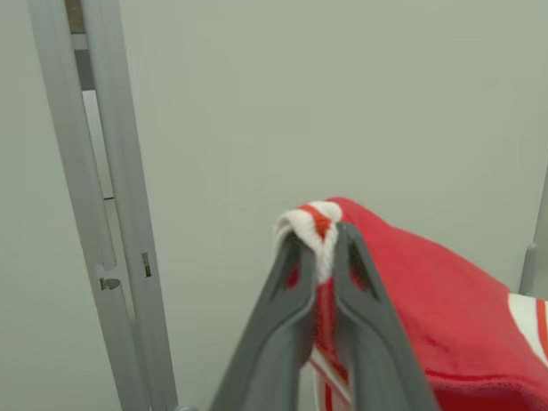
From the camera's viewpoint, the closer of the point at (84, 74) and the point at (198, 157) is the point at (84, 74).
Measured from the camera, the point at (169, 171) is 54.4 centimetres away.
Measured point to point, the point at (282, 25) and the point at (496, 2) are 45.2 centimetres apart.
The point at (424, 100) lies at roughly 72.2 centimetres from the camera.
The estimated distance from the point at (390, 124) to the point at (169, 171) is 36.7 centimetres.
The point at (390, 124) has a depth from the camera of 70.0 centimetres.
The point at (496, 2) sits 74.6 centimetres from the camera.
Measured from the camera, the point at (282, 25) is 56.2 centimetres away.
